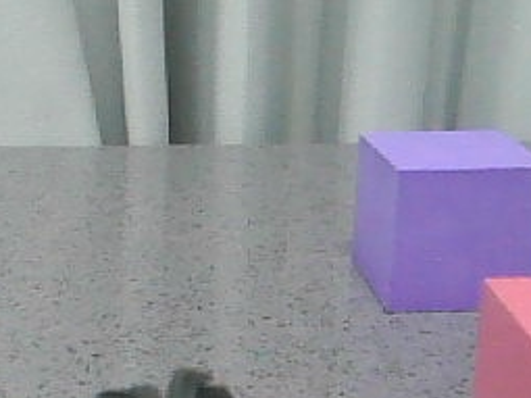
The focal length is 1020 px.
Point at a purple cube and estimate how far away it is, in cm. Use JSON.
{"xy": [452, 203], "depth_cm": 39.4}
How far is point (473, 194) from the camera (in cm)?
39.4
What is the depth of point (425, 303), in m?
0.41
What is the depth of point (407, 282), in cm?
40.6
